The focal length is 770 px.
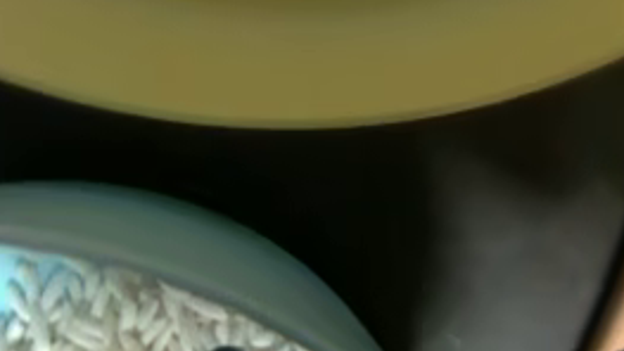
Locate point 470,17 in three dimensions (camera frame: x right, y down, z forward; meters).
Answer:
(0.021, -0.021, 0.098)

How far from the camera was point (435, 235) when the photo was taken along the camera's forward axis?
0.12m

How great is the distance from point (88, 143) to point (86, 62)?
0.080 feet

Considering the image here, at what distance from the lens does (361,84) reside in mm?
94

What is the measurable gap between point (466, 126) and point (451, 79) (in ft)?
0.08

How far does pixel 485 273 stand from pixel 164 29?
0.06 metres

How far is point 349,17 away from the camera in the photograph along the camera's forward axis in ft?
0.34

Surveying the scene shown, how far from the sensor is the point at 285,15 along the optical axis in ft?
0.34

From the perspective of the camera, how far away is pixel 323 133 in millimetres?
115

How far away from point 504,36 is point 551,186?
0.105ft

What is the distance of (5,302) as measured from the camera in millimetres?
113

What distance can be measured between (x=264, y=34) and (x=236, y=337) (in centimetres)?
4.2

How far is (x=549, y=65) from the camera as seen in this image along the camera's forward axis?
0.293 feet

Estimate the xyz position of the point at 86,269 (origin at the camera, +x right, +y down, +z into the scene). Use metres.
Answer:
(-0.030, 0.012, 0.111)

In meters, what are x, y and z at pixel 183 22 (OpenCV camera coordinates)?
(-0.016, -0.020, 0.100)

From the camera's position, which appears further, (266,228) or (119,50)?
(266,228)

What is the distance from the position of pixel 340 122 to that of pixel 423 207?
0.109 ft

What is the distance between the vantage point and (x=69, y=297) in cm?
11.2

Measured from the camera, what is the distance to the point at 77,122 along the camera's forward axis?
0.12 m
